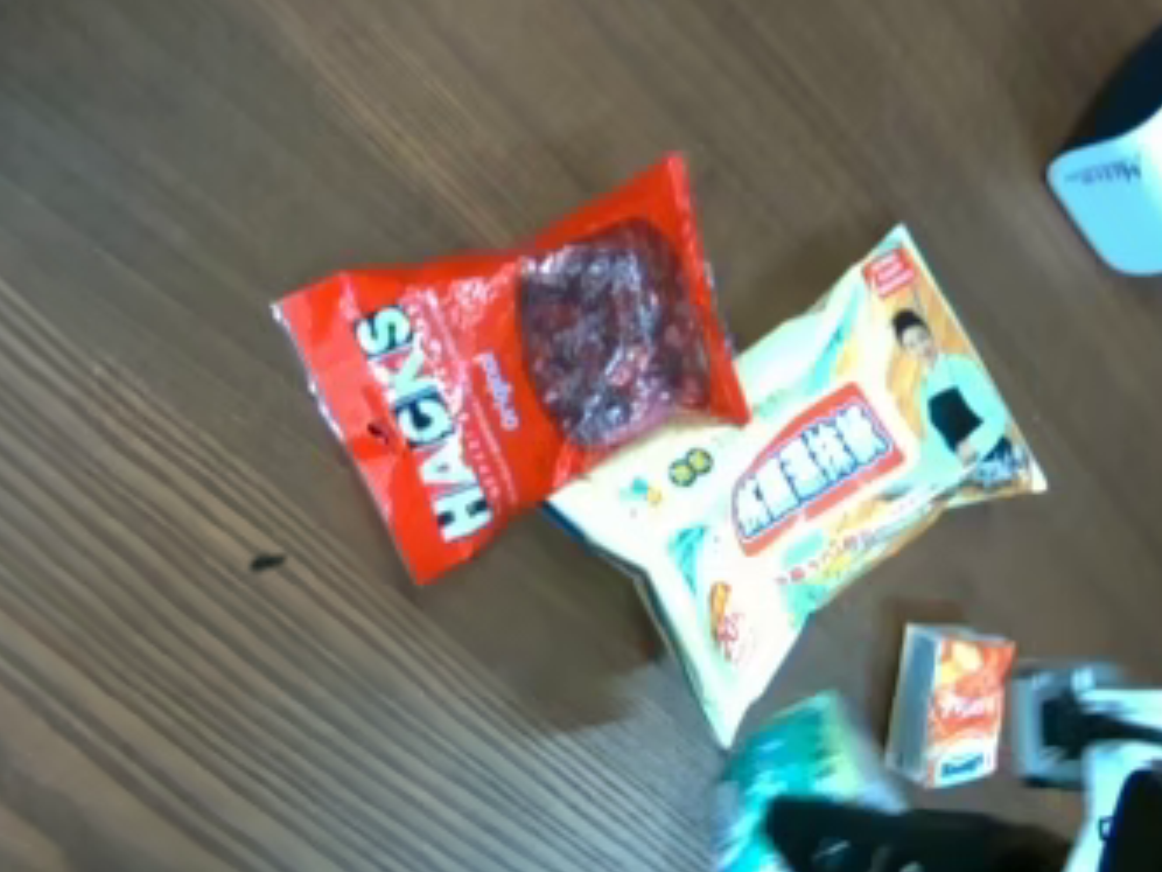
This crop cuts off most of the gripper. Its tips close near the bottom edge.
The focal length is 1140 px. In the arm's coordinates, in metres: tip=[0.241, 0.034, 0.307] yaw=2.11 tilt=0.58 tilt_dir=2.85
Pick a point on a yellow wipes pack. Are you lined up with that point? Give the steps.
Yellow wipes pack: pixel (750, 513)
Where the gripper would land: (118, 462)
Offset right in the image ≈ 0.244 m
Offset up in the image ≈ -0.027 m
Image right, in the arm's axes = (cos(yaw), sin(yaw)) = (cos(2.11), sin(2.11)) = (-0.513, 0.858)
Image up, in the arm's axes = (-sin(yaw), cos(yaw)) = (-0.858, -0.513)
Move = offset right * image right + offset up * image up = 0.244 * (-0.513, 0.858) + (-0.027) * (-0.858, -0.513) = (-0.102, 0.223) m
New position = tip + move = (0.241, 0.034) + (-0.102, 0.223) = (0.139, 0.257) m
Distance to move = sqrt((-0.102)^2 + 0.223^2) = 0.245 m
Lined up (within 0.02 m)? 0.245 >= 0.02, so no
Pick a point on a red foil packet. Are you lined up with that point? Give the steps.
Red foil packet: pixel (502, 362)
Where the gripper would land: (118, 462)
Offset right in the image ≈ 0.128 m
Offset up in the image ≈ 0.035 m
Image right, in the arm's axes = (cos(yaw), sin(yaw)) = (cos(2.11), sin(2.11)) = (-0.513, 0.858)
Image up, in the arm's axes = (-sin(yaw), cos(yaw)) = (-0.858, -0.513)
Move = offset right * image right + offset up * image up = 0.128 * (-0.513, 0.858) + 0.035 * (-0.858, -0.513) = (-0.096, 0.092) m
New position = tip + move = (0.241, 0.034) + (-0.096, 0.092) = (0.145, 0.126) m
Distance to move = sqrt((-0.096)^2 + 0.092^2) = 0.133 m
Lined up (within 0.02 m)? 0.133 >= 0.02, so no
